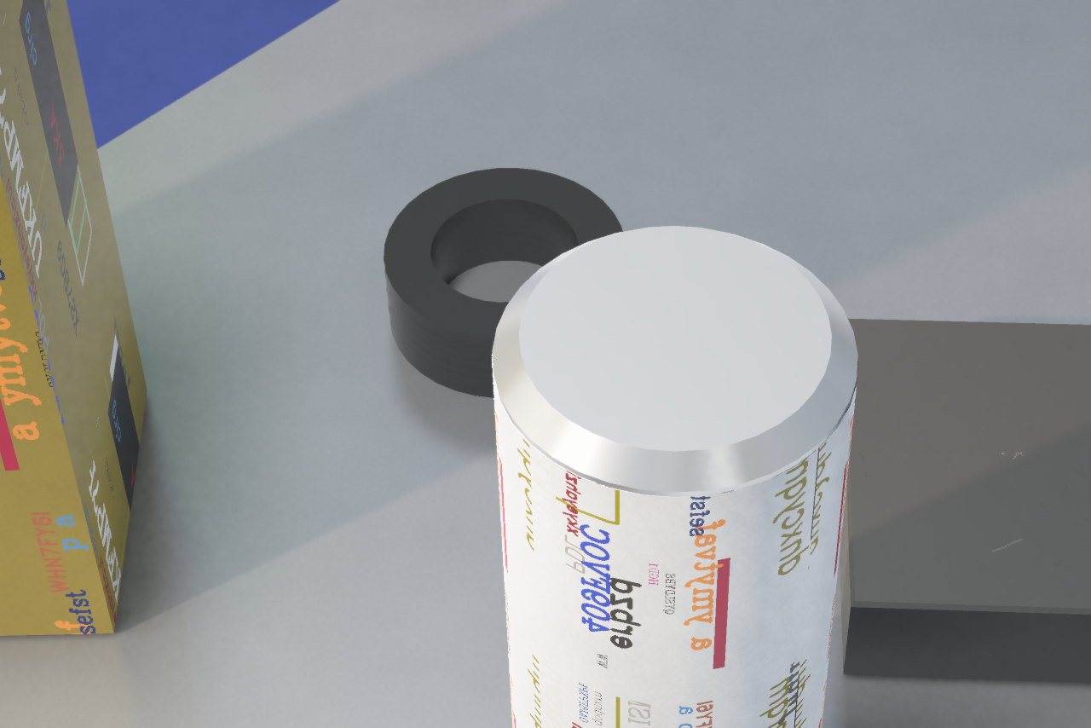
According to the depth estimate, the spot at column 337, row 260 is 559 millimeters from the camera.
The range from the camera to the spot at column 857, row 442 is 487 millimeters.
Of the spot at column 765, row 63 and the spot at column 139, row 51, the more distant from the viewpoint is the spot at column 139, row 51.
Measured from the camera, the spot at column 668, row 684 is 372 millimeters away.
